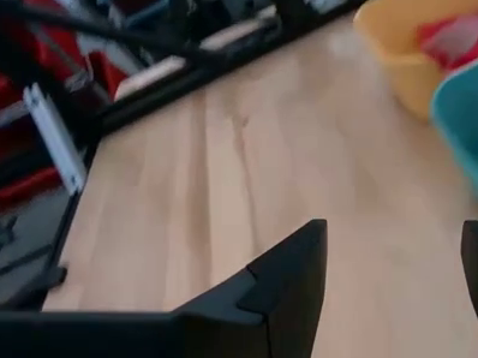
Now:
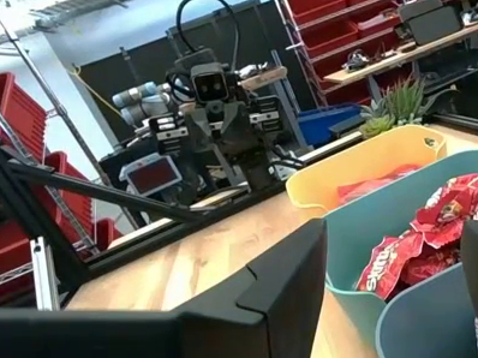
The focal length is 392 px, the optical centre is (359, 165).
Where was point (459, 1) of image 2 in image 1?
out of view
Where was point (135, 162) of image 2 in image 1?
out of view
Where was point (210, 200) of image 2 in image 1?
[227, 36]
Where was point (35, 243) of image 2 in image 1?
[29, 93]
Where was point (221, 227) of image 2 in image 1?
[255, 73]
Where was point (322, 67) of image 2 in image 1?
out of view
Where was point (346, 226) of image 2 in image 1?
[473, 92]
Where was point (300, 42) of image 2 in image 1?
out of view
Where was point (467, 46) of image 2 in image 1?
out of view
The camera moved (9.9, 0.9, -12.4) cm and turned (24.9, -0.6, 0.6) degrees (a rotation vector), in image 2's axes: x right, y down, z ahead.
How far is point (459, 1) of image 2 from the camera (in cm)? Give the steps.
Match in image 1: out of view, so can't triangulate
Estimated depth: about 325.3 cm
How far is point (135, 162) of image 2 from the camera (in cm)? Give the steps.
Match in image 1: out of view, so can't triangulate
Estimated depth: about 262.4 cm
